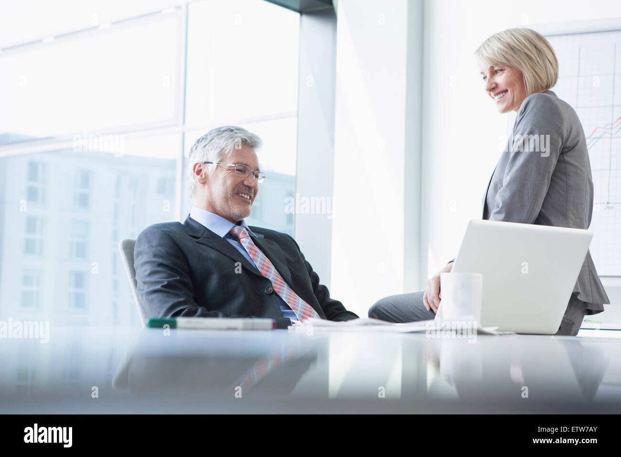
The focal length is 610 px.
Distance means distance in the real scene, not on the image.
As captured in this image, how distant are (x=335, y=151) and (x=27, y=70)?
13.6 ft

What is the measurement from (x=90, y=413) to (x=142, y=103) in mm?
6206

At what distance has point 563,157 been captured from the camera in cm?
165

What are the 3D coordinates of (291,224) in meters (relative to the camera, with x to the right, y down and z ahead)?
(-0.12, -0.02, 3.81)

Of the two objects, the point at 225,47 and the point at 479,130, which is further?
the point at 225,47

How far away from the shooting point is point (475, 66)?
10.5 feet

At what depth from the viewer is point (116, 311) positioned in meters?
7.68

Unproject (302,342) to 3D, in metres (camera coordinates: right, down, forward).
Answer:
(-0.01, 0.13, 0.69)

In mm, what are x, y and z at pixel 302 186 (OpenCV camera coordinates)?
(-51, -254, 3689)

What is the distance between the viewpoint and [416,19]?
3340 millimetres

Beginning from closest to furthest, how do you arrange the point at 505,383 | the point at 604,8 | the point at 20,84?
the point at 505,383 → the point at 604,8 → the point at 20,84

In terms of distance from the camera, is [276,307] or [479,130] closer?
[276,307]

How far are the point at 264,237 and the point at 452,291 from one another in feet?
3.51

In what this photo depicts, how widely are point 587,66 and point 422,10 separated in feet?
3.15

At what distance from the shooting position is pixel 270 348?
0.56 meters

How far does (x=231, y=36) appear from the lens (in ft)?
16.6

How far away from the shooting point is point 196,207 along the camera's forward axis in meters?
2.04

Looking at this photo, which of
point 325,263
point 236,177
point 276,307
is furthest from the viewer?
point 325,263

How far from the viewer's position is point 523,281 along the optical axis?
127 centimetres

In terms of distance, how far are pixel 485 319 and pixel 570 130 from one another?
656 millimetres

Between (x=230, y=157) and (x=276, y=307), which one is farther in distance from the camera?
(x=230, y=157)

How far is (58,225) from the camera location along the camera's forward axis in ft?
26.0

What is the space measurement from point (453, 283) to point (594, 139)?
2118mm
